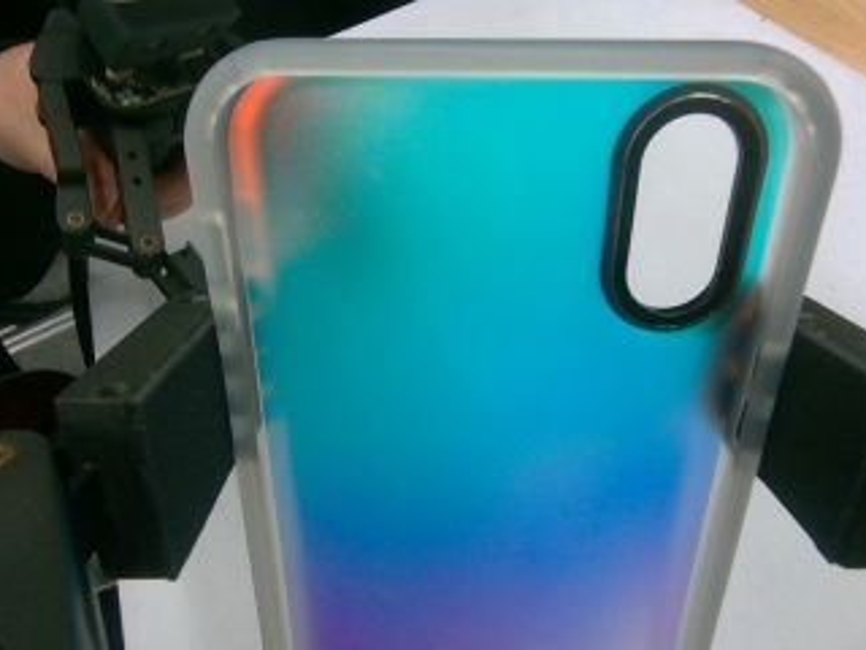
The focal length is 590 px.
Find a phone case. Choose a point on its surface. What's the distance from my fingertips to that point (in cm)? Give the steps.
Where the fingertips would meet: at (483, 370), depth ≈ 11.2 cm
Phone case: at (588, 494), depth ≈ 8.2 cm
Ahead = object depth − fingertip depth = 8.2 − 11.2 = -3.0 cm
Right of the fingertips ≈ 1.2 cm
Down from the fingertips ≈ 1.5 cm
Straight-line distance = √(ahead² + right² + down²) = √((-3.0)² + 1.2² + 1.5²) = 3.6 cm
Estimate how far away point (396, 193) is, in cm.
7.2
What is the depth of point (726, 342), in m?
0.076
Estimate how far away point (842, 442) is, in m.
0.069
